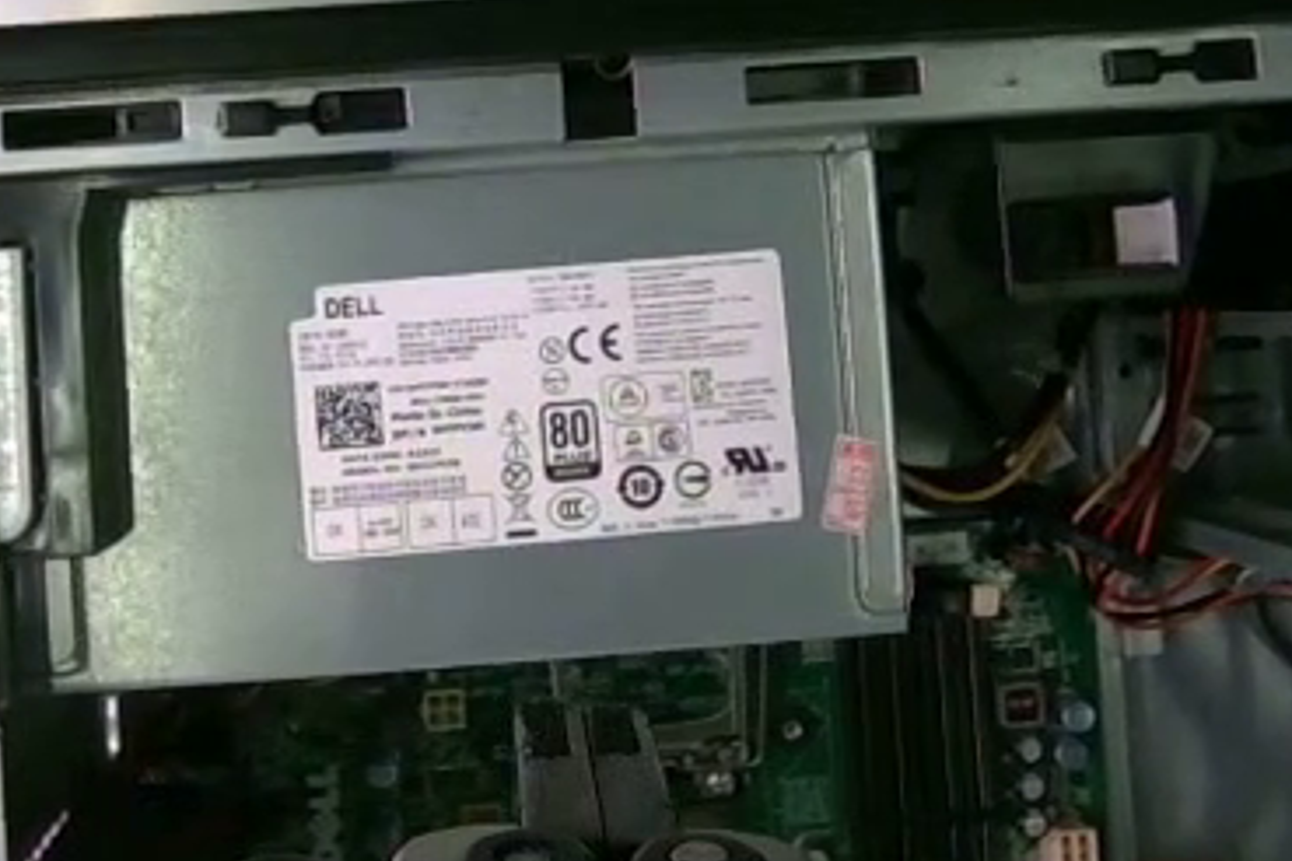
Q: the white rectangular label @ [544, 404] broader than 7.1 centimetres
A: Nope.
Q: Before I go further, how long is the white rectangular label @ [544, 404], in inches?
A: Roughly 3.0 inches.
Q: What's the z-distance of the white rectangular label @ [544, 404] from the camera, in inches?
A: Roughly 8.5 inches.
